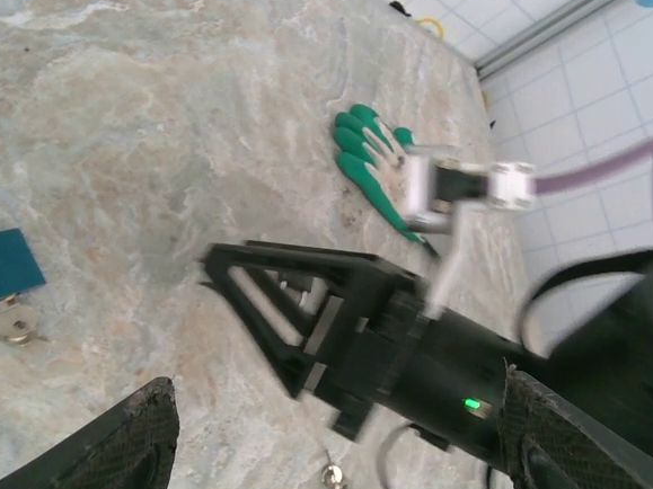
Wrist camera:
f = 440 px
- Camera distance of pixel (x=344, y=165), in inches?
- ~18.0 inches.
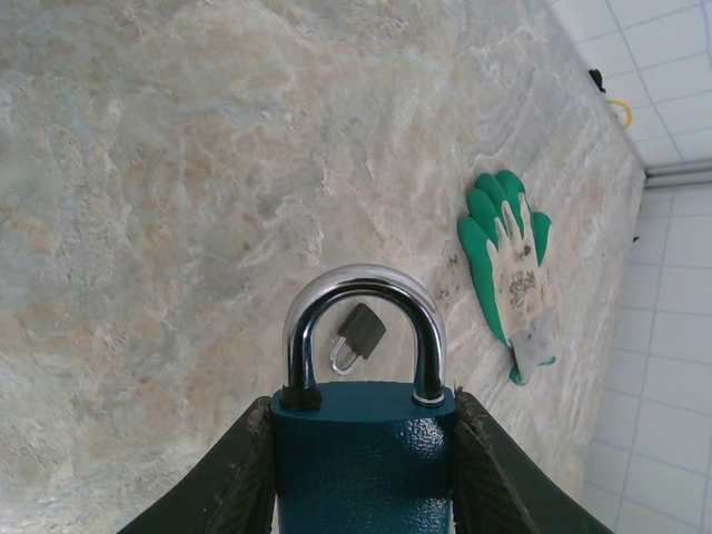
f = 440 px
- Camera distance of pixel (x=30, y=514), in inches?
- ~8.1 inches.
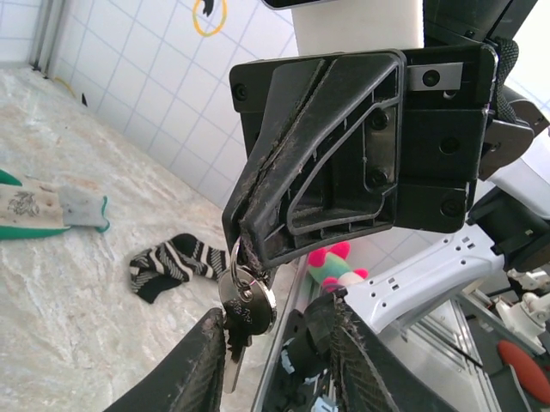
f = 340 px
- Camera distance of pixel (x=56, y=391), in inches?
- ~13.1 inches.
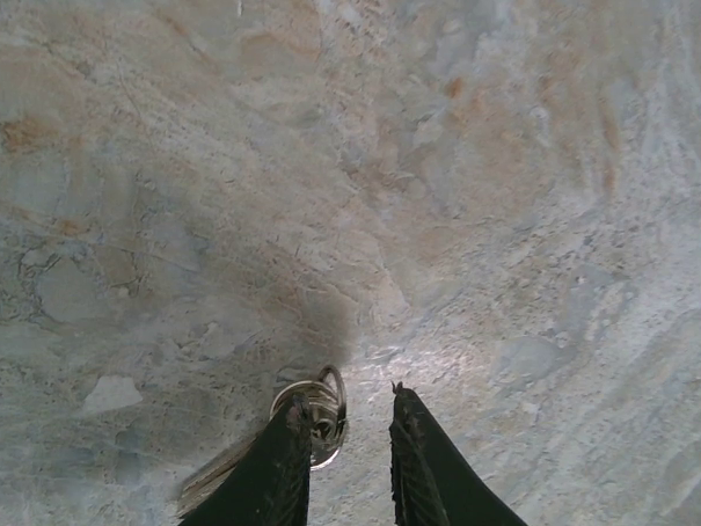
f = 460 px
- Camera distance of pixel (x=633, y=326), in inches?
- ~5.6 inches.
